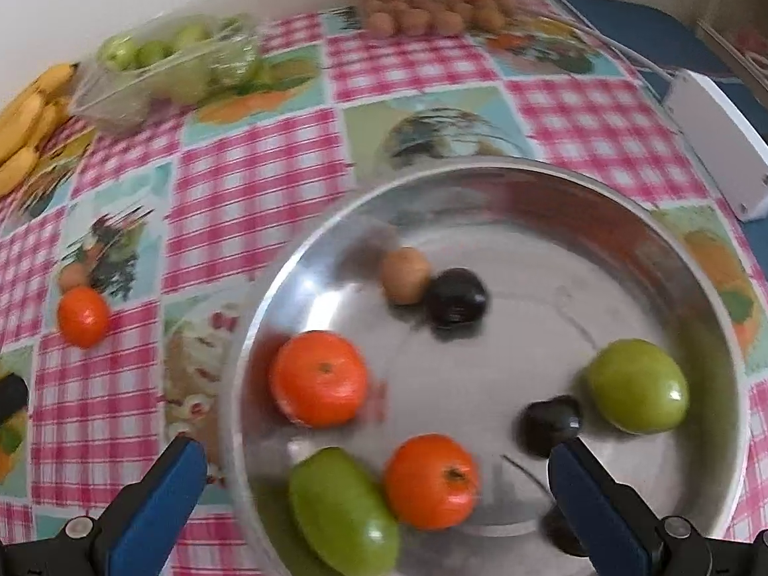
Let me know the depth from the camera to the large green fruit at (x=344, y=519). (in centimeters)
About 13.6 cm.
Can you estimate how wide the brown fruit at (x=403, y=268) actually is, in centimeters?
About 2.3 cm, judging by the image.
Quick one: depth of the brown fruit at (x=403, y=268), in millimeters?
I'd estimate 181 mm.
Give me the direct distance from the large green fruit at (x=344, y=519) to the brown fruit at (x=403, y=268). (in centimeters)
About 10.9 cm.
